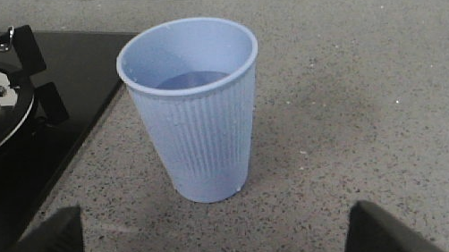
is the light blue ribbed cup near <193, 113> thinner than 50 millimeters across

no

Give me the range from the camera to the light blue ribbed cup near <193, 113>.

roughly 234 millimeters

Determine the length of the light blue ribbed cup near <193, 113>.

roughly 119 millimeters

